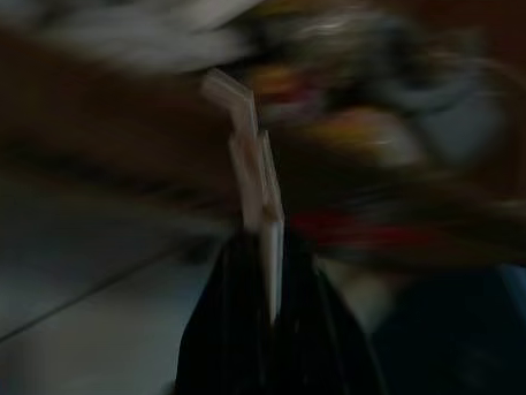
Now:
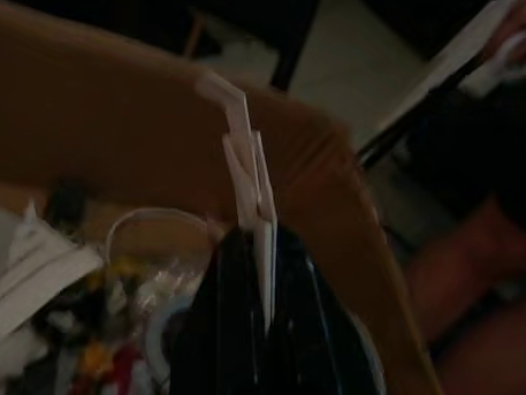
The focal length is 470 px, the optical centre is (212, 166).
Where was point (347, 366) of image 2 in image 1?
on the gripper
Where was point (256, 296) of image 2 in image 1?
on the gripper
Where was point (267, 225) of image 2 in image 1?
on the gripper
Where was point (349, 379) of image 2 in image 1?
on the gripper
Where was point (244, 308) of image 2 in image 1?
on the gripper
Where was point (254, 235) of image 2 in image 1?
on the gripper
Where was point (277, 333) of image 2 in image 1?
on the gripper
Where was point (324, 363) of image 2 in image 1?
on the gripper
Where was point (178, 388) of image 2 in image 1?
on the gripper
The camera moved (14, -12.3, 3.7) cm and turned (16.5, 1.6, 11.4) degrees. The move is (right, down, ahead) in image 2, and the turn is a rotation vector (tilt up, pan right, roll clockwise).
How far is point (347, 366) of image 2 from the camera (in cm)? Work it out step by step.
Same point in image 1: it moves with the camera, so can't triangulate
Depth by eye ≈ 7.0 cm
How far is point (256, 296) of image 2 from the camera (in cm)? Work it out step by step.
Same point in image 1: it moves with the camera, so can't triangulate
Depth by eye ≈ 8.2 cm
